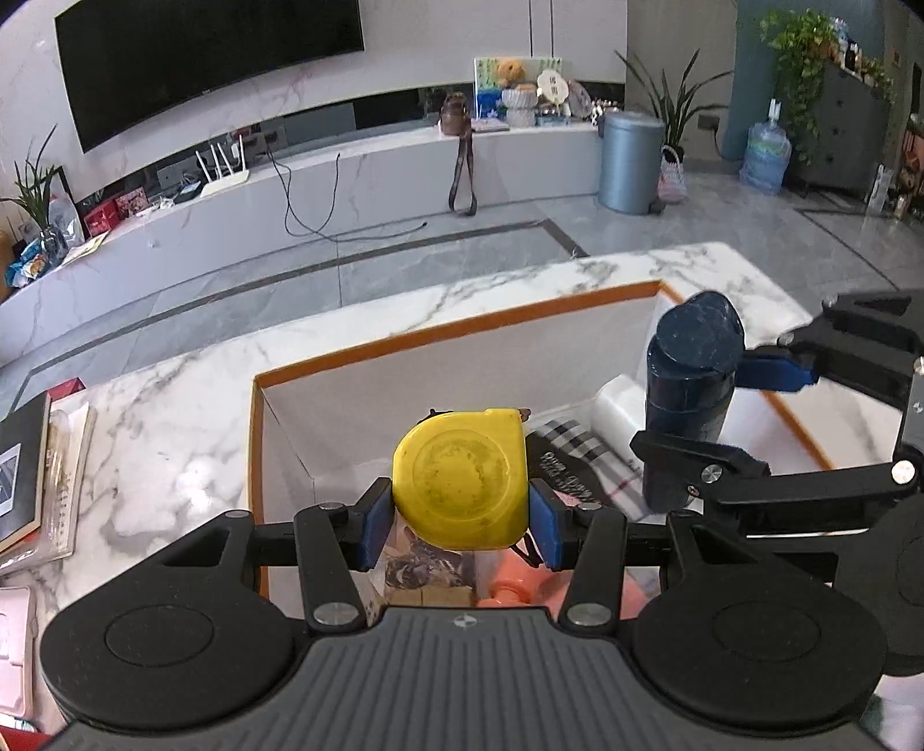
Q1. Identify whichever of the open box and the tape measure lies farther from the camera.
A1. the open box

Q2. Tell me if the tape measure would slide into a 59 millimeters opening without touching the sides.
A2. yes

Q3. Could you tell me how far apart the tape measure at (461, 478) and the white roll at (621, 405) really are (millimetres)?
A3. 176 millimeters

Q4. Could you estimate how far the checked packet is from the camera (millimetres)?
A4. 294 millimeters

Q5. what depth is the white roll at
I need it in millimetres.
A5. 283 millimeters

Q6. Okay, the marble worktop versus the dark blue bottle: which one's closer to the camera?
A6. the dark blue bottle

